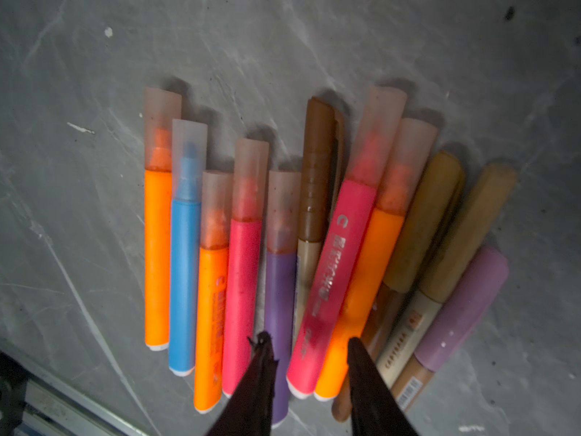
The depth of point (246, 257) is 0.121 meters.
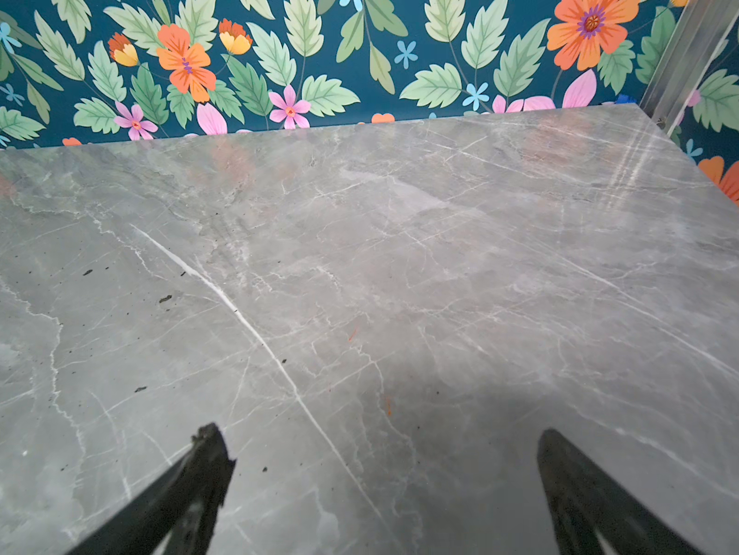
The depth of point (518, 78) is 0.349 meters.
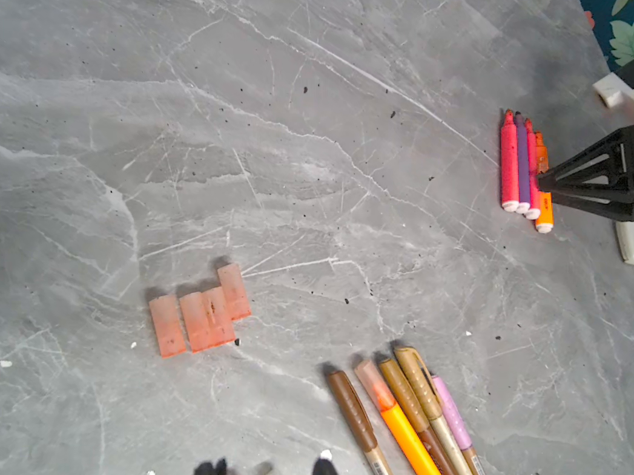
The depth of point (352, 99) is 0.403 meters.
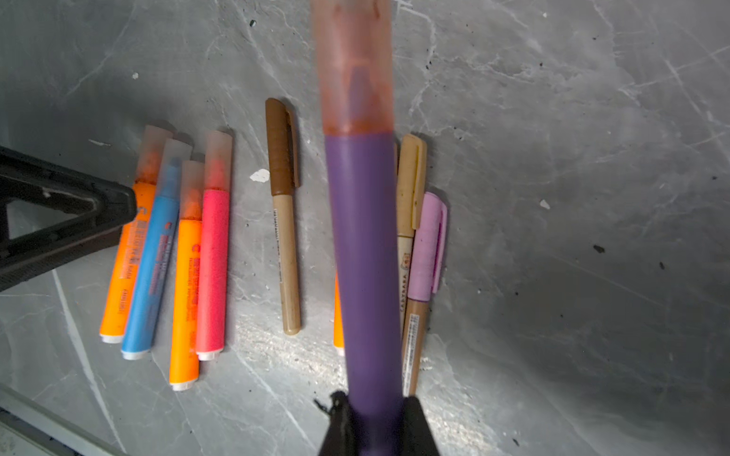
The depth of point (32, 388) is 0.219 meters.
